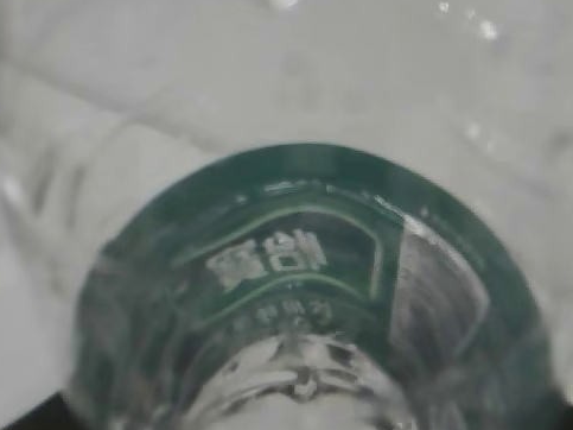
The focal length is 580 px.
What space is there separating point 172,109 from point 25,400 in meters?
0.332

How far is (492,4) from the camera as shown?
395 millimetres

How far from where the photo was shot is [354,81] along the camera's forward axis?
1.617 feet

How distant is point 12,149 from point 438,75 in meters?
0.463

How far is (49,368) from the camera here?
1.404 ft

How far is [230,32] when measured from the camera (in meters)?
0.537

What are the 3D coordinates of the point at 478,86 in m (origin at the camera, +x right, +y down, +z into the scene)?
(0.145, -0.097, 0.434)

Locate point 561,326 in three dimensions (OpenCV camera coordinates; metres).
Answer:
(0.220, 0.088, 0.467)

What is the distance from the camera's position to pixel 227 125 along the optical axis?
1.964 feet

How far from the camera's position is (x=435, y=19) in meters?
0.424

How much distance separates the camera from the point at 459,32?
41.9 cm

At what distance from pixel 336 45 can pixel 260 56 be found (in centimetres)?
8.2

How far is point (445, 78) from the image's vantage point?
44.7cm

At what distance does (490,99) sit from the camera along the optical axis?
0.434 meters

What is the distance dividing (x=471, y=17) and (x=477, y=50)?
0.080ft

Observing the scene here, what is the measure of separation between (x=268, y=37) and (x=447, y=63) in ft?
0.542

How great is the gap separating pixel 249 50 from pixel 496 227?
27.1cm

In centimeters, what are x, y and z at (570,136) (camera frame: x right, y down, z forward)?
(20.6, -5.7, 41.8)
